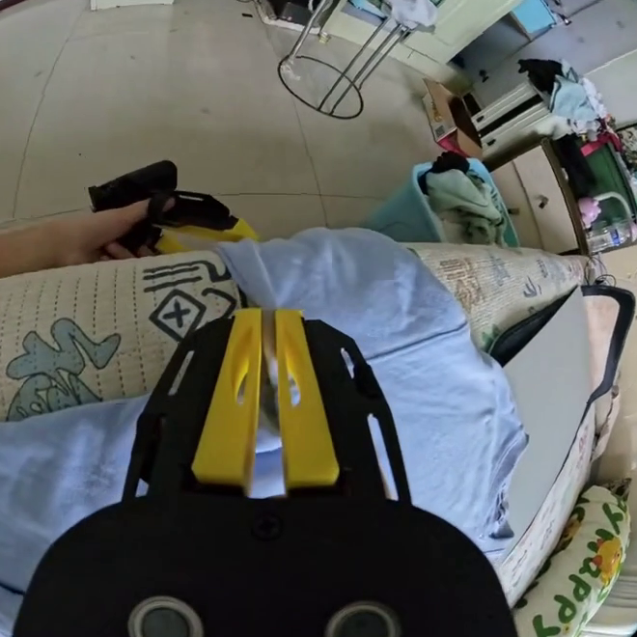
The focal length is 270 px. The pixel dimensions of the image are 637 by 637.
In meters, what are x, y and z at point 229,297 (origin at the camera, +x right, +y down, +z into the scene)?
(-0.056, -0.013, 0.162)

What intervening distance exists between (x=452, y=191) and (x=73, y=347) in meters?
0.846

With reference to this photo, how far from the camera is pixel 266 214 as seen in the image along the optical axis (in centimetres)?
70.7

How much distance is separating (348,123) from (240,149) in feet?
1.633

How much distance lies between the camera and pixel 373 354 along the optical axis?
192 millimetres

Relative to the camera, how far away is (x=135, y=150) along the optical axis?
527mm

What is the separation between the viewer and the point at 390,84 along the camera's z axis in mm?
1087

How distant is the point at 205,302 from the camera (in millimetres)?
156

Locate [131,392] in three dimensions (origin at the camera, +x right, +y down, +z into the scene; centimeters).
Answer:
(-10.4, 4.3, 12.5)

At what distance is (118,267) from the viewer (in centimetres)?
14.5

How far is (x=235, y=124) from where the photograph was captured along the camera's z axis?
2.221 ft

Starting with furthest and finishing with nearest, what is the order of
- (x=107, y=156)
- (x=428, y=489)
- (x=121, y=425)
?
(x=107, y=156) > (x=428, y=489) > (x=121, y=425)

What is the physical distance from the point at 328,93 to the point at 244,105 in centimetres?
40.4

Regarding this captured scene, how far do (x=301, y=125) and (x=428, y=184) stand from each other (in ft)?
1.552

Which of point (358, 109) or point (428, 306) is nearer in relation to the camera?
point (428, 306)

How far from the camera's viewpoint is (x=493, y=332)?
0.298 meters

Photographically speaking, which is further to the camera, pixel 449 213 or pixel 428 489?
pixel 449 213

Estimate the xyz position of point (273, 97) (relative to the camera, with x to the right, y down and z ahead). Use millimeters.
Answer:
(-124, -774, 752)

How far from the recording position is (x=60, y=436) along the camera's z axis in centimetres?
9.2

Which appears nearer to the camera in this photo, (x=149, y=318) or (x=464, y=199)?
(x=149, y=318)

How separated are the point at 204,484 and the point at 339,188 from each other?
922mm

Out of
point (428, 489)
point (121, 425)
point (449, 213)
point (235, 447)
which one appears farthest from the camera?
point (449, 213)

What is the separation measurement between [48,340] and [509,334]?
1.509ft
